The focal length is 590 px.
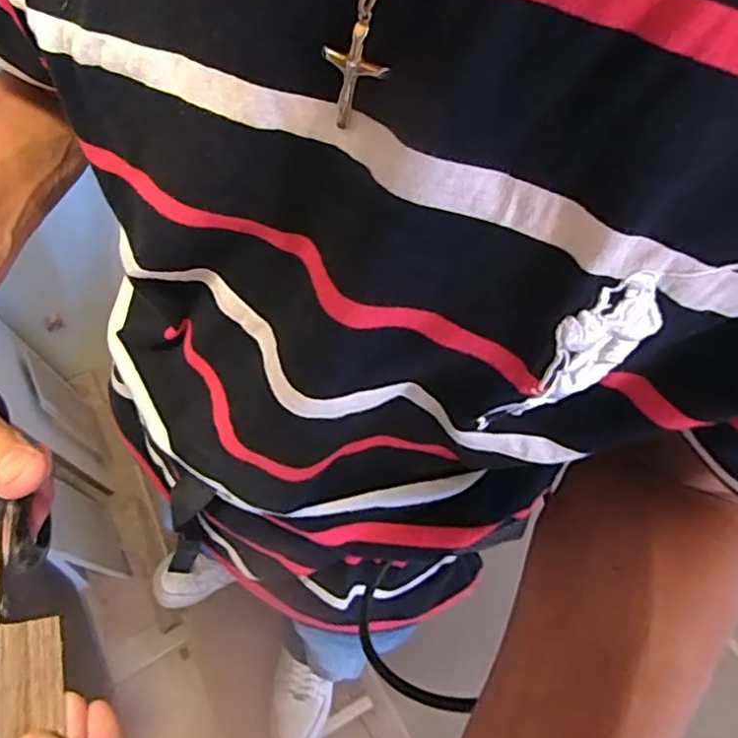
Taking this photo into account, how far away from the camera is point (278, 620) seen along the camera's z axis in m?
1.722

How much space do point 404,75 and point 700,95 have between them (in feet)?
0.213

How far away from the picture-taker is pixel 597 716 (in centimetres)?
24.1

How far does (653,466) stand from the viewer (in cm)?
30.3

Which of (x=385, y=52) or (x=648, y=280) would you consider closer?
(x=385, y=52)

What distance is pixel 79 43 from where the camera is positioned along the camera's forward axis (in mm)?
183

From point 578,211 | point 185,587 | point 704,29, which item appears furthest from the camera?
point 185,587

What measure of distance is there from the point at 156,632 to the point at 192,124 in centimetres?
164.4

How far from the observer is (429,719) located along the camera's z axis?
64.71 inches

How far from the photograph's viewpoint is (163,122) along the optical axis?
19.1 cm

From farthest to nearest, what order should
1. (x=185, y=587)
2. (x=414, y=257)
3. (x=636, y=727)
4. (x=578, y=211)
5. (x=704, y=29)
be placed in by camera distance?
(x=185, y=587), (x=636, y=727), (x=414, y=257), (x=578, y=211), (x=704, y=29)

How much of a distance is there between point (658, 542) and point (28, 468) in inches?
9.84

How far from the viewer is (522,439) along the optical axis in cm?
27.2

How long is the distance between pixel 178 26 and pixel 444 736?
68.13 inches

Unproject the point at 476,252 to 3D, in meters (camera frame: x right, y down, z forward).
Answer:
(0.030, -0.037, 0.182)

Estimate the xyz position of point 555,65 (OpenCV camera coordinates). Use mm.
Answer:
(43, -73, 140)

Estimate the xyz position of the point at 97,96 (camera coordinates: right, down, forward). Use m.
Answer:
(-0.107, -0.108, 0.201)

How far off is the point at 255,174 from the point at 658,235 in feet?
0.388

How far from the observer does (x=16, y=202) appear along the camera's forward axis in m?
0.322

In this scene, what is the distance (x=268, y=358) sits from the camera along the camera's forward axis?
250 millimetres

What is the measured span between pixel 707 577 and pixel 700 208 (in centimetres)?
17.7

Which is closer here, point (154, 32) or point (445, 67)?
point (445, 67)

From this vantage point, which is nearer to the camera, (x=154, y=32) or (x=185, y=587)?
(x=154, y=32)
